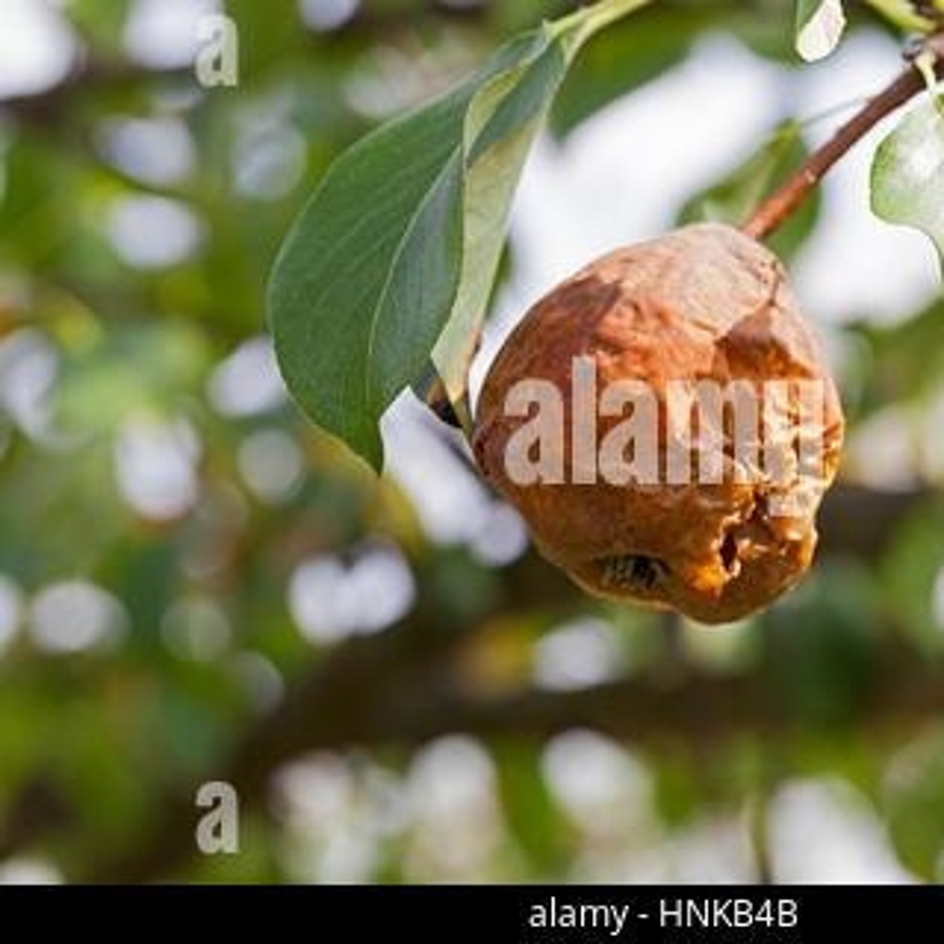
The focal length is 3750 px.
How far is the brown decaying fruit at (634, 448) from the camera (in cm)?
53.6
